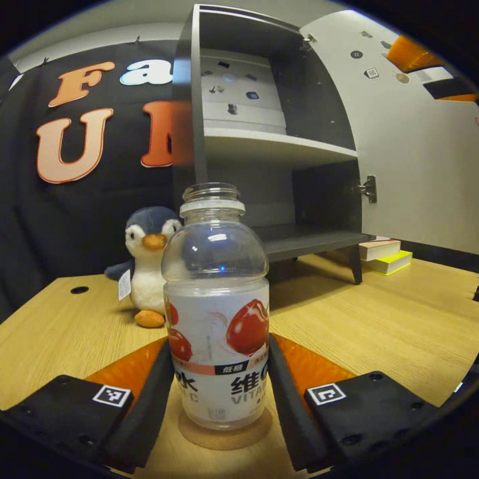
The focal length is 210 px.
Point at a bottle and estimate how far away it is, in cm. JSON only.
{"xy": [217, 313], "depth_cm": 9.9}
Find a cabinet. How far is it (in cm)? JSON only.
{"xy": [273, 147], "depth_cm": 28.7}
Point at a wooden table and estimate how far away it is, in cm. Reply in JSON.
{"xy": [60, 332], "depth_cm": 25.3}
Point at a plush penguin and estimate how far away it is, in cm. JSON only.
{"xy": [145, 262], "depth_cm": 29.3}
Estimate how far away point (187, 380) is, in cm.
10.6
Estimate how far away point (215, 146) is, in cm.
28.0
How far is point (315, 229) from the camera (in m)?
0.404
